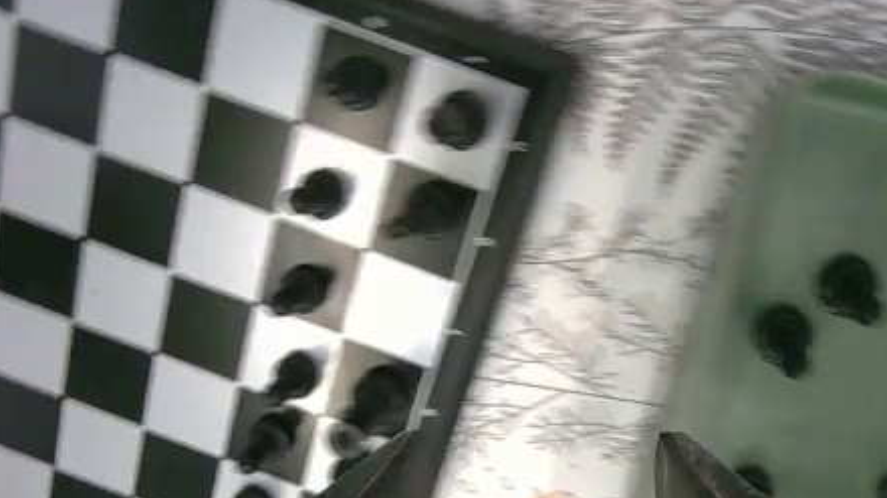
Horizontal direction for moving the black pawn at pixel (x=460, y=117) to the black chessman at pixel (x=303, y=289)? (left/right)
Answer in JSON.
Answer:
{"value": "left"}
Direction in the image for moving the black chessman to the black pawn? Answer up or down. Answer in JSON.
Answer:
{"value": "up"}
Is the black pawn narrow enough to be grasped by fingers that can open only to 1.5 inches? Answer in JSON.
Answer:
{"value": true}
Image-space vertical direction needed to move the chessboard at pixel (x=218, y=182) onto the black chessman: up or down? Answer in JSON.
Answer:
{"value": "down"}
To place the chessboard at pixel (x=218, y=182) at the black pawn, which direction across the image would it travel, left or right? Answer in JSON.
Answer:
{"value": "right"}
